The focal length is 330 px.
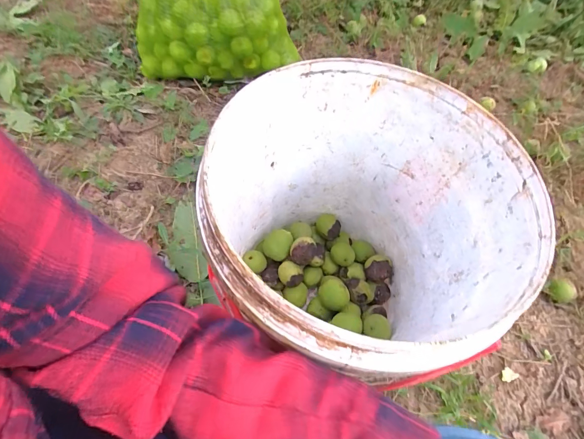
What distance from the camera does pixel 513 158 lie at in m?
0.33

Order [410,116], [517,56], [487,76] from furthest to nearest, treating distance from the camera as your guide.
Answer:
[517,56] → [487,76] → [410,116]

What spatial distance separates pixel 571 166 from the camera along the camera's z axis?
2.542 feet

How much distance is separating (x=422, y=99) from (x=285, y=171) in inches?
7.96

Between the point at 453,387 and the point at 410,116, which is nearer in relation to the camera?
the point at 410,116

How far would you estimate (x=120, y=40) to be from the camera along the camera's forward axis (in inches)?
39.66

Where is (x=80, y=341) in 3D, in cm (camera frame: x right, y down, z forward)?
(-11.3, 6.5, 17.5)

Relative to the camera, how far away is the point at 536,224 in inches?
11.39

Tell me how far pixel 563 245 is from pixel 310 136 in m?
0.60

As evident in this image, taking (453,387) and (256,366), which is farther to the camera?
(453,387)

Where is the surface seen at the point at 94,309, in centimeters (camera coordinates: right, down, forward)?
(-10.8, 4.9, 18.0)

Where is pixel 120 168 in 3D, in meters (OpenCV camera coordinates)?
(-0.391, -0.117, 0.748)

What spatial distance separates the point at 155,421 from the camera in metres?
0.20

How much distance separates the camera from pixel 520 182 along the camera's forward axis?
0.32 m

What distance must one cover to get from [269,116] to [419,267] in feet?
1.02

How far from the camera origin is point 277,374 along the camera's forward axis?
0.22 m

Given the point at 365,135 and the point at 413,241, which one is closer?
the point at 365,135

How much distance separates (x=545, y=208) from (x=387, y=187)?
8.94 inches

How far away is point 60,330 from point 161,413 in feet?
0.27

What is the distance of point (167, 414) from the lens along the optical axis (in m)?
0.20

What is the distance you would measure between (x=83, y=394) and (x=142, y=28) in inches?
36.00

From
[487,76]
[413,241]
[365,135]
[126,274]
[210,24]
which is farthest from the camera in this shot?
[487,76]

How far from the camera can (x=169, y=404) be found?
20.4 cm
